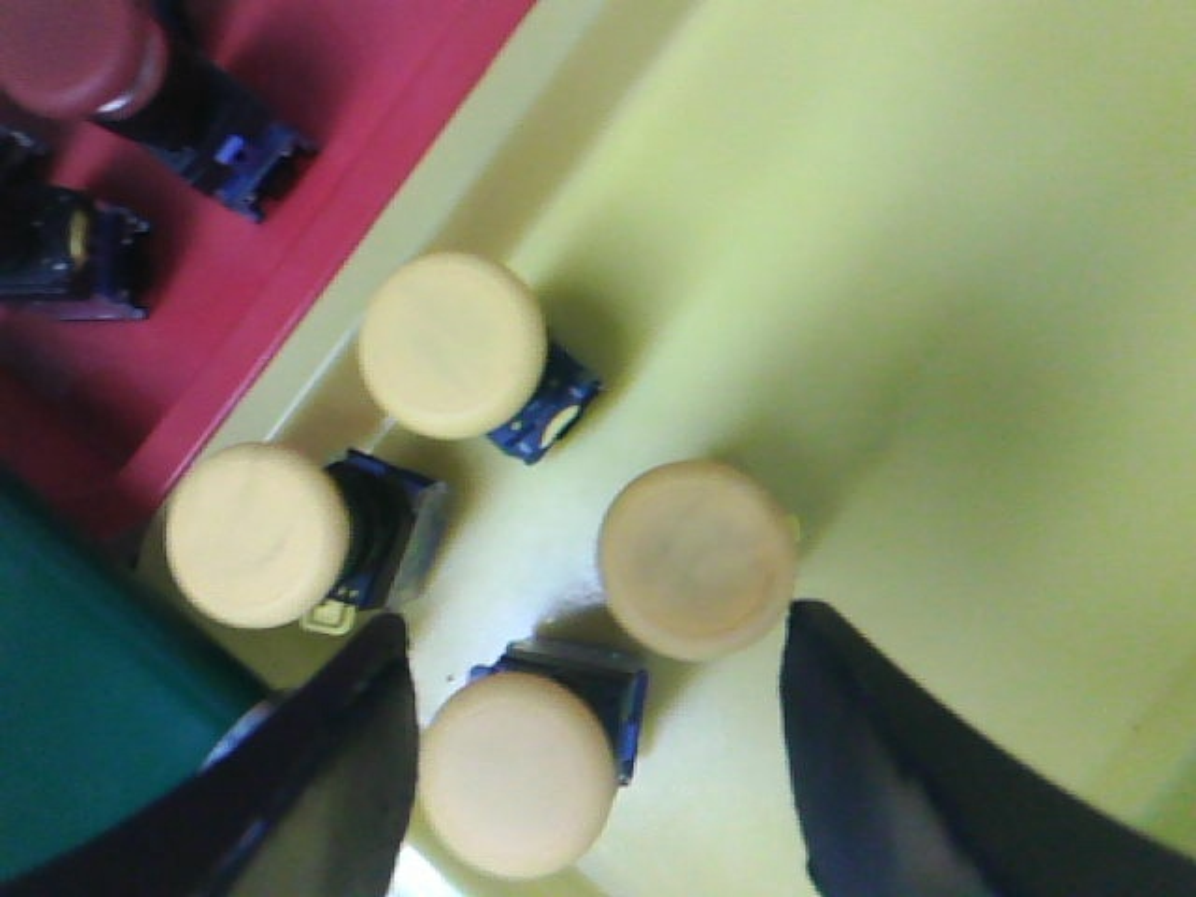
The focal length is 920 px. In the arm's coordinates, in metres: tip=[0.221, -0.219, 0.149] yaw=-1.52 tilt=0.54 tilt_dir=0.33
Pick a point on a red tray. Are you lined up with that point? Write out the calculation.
Red tray: pixel (109, 406)
Where the gripper would land: (663, 645)
Error right in the picture ≈ -0.168 m
Error up in the picture ≈ 0.065 m
Picture right, in the arm's axes = (cos(yaw), sin(yaw)) = (cos(-1.52), sin(-1.52)) = (0.051, -0.999)
Picture up, in the arm's axes = (-sin(yaw), cos(yaw)) = (0.999, 0.051)
Move = error right · picture right + error up · picture up = -0.168 · (0.051, -0.999) + 0.065 · (0.999, 0.051) = (0.056, 0.171) m
New position = tip + move = (0.221, -0.219) + (0.056, 0.171) = (0.277, -0.048) m
Length of the move = √(0.056² + 0.171²) = 0.180 m
Lined up (within 0.02 m)? 0.180 ≥ 0.02, so no
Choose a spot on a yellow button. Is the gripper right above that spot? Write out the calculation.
Yellow button: pixel (455, 341)
Where the gripper would land: (663, 645)
Error right in the picture ≈ -0.038 m
Error up in the picture ≈ 0.059 m
Picture right, in the arm's axes = (cos(yaw), sin(yaw)) = (cos(-1.52), sin(-1.52)) = (0.051, -0.999)
Picture up, in the arm's axes = (-sin(yaw), cos(yaw)) = (0.999, 0.051)
Move = error right · picture right + error up · picture up = -0.038 · (0.051, -0.999) + 0.059 · (0.999, 0.051) = (0.057, 0.041) m
New position = tip + move = (0.221, -0.219) + (0.057, 0.041) = (0.278, -0.178) m
Length of the move = √(0.057² + 0.041²) = 0.070 m
Lined up (within 0.02 m)? 0.070 ≥ 0.02, so no
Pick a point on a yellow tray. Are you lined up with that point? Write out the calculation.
Yellow tray: pixel (866, 256)
Where the gripper would land: (663, 645)
Error right in the picture ≈ 0.049 m
Error up in the picture ≈ 0.095 m
Picture right, in the arm's axes = (cos(yaw), sin(yaw)) = (cos(-1.52), sin(-1.52)) = (0.051, -0.999)
Picture up, in the arm's axes = (-sin(yaw), cos(yaw)) = (0.999, 0.051)
Move = error right · picture right + error up · picture up = 0.049 · (0.051, -0.999) + 0.095 · (0.999, 0.051) = (0.097, -0.044) m
New position = tip + move = (0.221, -0.219) + (0.097, -0.044) = (0.318, -0.263) m
Length of the move = √(0.097² + (-0.044)²) = 0.107 m
Lined up (within 0.02 m)? 0.107 ≥ 0.02, so no
